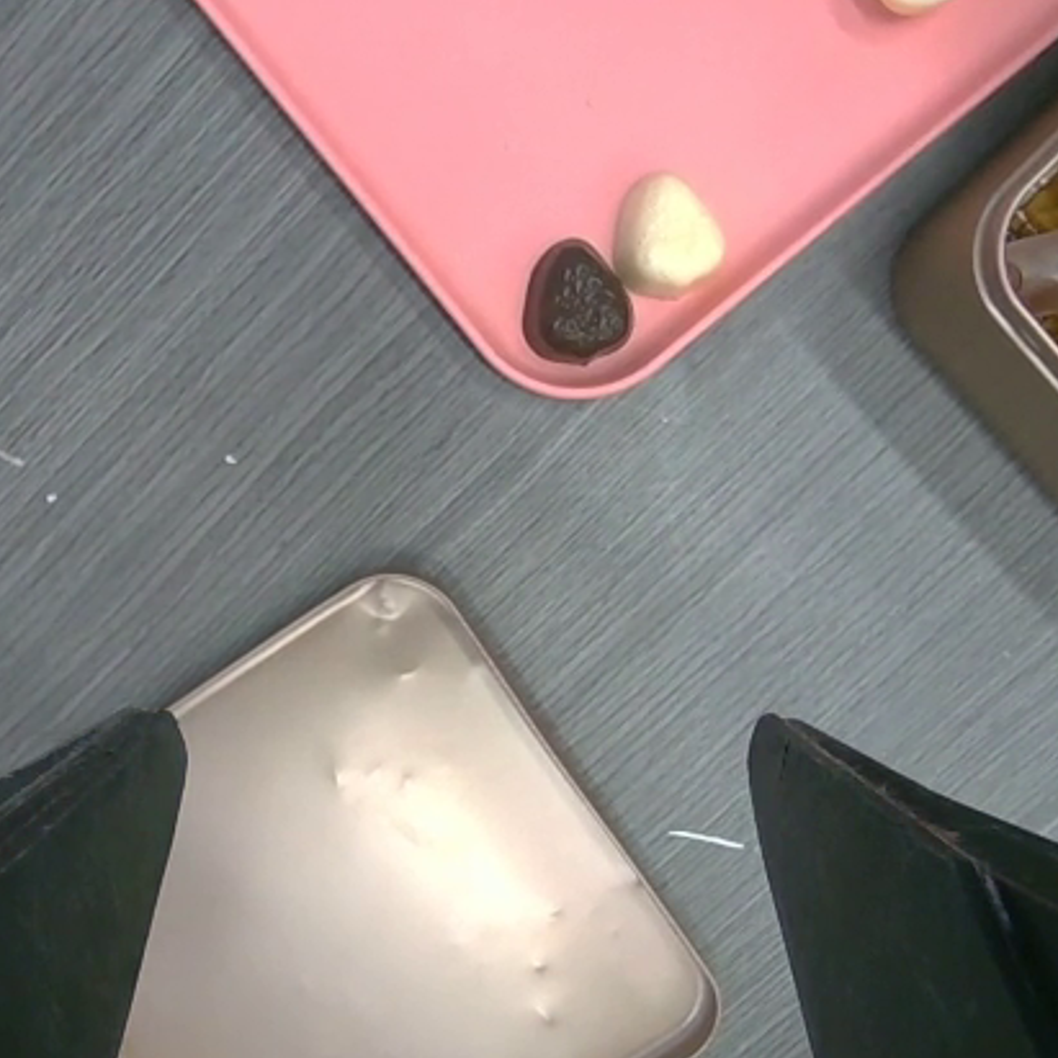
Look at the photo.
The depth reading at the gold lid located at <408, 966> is 325 mm.
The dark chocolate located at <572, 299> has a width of 28 mm.
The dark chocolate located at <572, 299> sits 272 mm from the camera.
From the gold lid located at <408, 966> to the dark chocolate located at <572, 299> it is 211 mm.
